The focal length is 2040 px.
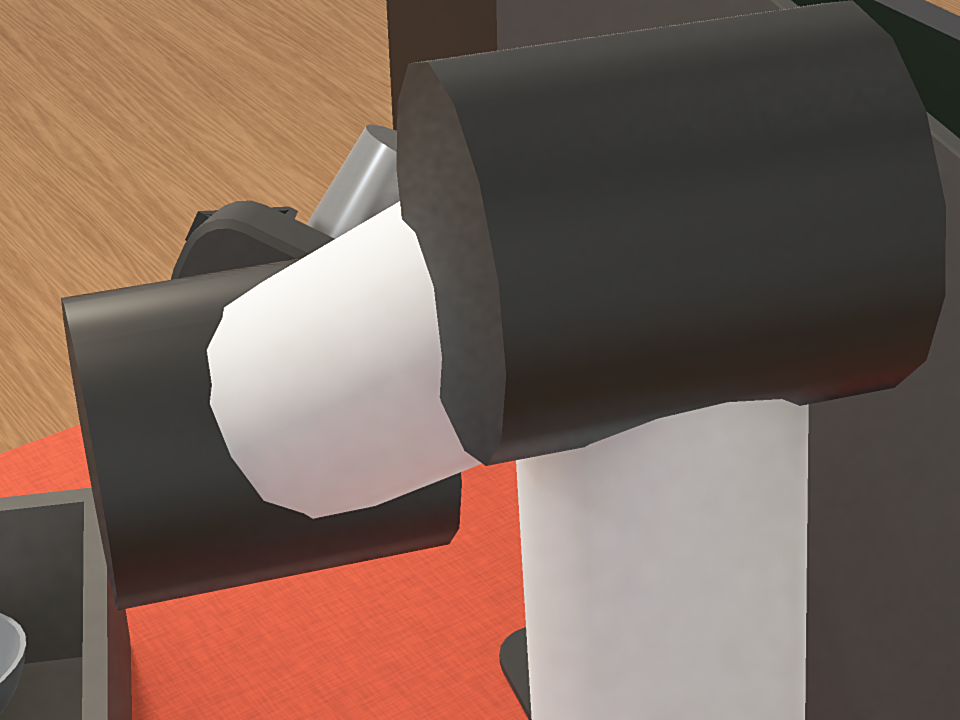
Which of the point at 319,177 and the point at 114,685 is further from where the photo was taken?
the point at 319,177

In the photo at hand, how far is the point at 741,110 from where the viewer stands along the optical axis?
47.5 cm

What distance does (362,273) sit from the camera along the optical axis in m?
0.55

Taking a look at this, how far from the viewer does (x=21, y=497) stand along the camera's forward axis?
1.18 meters

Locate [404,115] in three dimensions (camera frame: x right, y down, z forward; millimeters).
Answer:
(-19, -63, 523)

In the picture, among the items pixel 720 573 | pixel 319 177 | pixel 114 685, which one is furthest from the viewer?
pixel 319 177

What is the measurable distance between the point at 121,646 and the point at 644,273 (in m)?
0.77

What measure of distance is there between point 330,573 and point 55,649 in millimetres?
181

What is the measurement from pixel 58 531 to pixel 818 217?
2.606 ft

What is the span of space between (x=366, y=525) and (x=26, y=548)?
1.964 feet

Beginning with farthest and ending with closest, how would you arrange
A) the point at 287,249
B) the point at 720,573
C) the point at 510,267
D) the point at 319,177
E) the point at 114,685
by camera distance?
the point at 319,177
the point at 114,685
the point at 287,249
the point at 720,573
the point at 510,267

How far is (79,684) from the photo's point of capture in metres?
1.22

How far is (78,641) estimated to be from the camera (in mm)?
1233

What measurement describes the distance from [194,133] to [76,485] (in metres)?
2.50

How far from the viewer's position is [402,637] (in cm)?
125.5

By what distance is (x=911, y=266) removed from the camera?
0.48 meters

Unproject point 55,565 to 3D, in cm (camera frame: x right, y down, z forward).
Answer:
(-25.0, 12.1, 119.9)

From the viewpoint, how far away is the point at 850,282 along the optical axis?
1.574 feet

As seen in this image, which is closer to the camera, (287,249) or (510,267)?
(510,267)

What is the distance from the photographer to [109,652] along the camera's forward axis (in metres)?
1.08

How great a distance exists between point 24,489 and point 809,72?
1.00m

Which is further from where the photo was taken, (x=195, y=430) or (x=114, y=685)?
(x=114, y=685)

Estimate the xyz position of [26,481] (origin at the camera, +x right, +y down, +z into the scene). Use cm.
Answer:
(-31.1, 8.3, 139.7)
